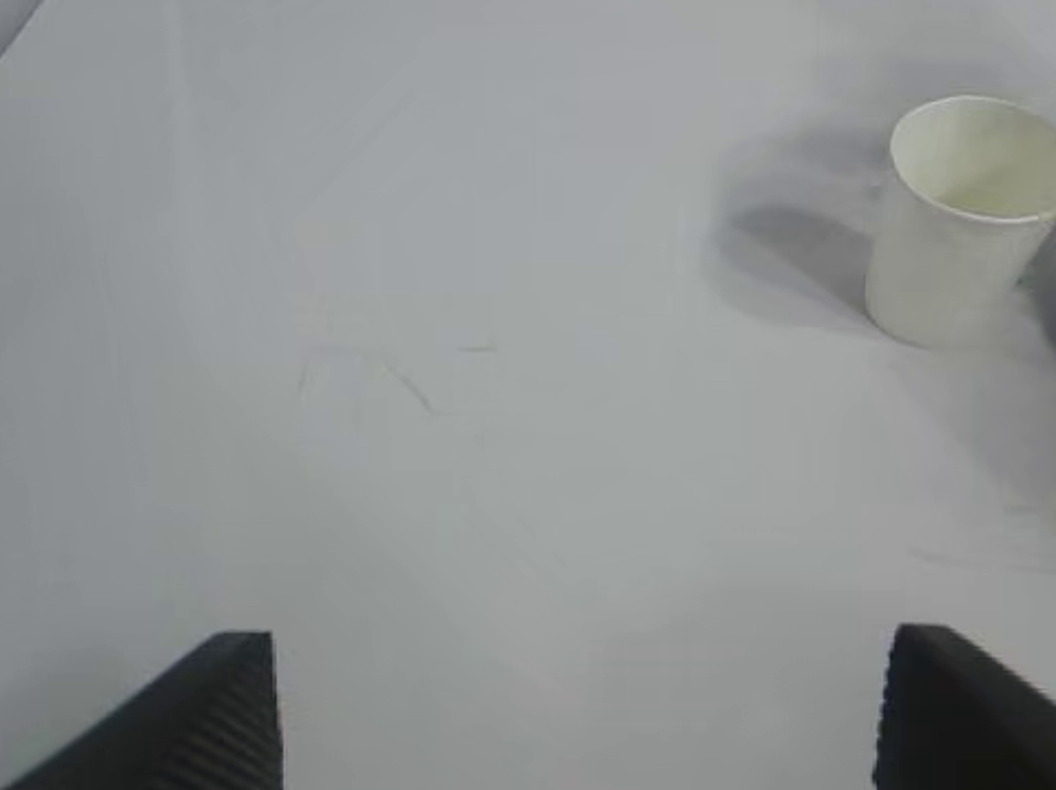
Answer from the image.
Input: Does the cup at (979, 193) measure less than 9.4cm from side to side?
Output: yes
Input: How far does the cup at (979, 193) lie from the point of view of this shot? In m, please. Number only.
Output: 0.473
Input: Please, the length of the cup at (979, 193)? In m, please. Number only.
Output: 0.095
